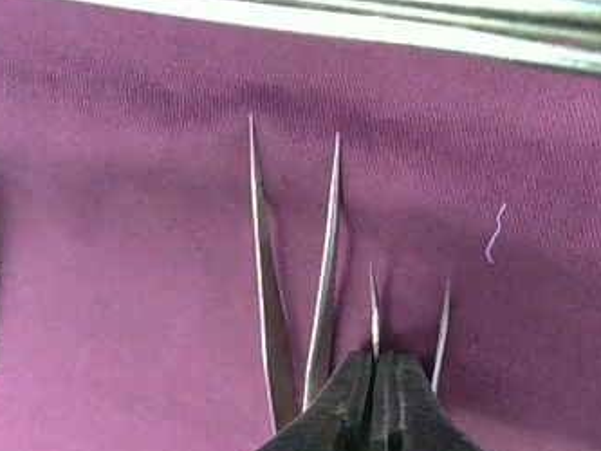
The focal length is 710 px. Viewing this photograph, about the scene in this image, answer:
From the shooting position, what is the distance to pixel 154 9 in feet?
0.192

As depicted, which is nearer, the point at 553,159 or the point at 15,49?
the point at 553,159

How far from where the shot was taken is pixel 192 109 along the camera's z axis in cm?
14.1

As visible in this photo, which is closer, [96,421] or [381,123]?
[381,123]

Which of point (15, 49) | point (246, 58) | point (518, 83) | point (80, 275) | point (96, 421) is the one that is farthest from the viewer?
point (96, 421)

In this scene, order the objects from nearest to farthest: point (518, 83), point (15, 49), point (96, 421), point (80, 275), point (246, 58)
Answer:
point (518, 83) → point (246, 58) → point (15, 49) → point (80, 275) → point (96, 421)

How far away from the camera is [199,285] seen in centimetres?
16.1

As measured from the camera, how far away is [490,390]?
0.138 metres

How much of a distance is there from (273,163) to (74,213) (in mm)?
54

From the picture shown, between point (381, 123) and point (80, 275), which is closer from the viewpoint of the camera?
point (381, 123)

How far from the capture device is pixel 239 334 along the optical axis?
0.161 metres

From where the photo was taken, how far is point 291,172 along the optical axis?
13.7 centimetres

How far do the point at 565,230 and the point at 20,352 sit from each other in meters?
0.148

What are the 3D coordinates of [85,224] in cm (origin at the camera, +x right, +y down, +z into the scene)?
(-4.7, 0.0, 16.7)

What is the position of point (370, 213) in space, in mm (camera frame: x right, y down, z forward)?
(13, -2, 133)

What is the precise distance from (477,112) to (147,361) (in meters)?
0.105

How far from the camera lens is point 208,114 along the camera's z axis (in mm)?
140

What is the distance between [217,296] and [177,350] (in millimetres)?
22

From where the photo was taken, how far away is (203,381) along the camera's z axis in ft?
0.568

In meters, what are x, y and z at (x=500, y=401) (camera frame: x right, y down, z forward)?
(0.041, 0.036, 0.139)

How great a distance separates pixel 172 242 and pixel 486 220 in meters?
0.070

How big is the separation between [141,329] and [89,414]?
39mm

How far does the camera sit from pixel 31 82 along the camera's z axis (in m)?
0.156
